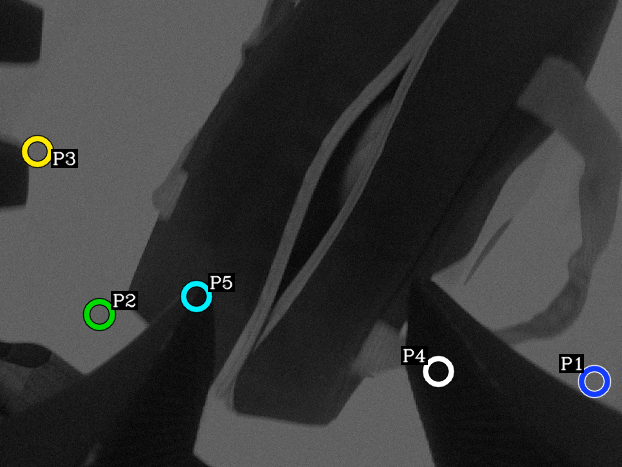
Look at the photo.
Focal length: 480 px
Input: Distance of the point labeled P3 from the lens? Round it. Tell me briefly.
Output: It's 47 centimetres away.
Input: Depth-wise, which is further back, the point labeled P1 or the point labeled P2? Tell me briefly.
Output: The point labeled P2 lies farther out.
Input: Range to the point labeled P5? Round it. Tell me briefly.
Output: It's 11 centimetres away.
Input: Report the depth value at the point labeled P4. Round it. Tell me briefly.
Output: That's 10 centimetres.
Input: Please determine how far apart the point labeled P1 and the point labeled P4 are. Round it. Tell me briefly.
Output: Estimated: 31 centimetres.
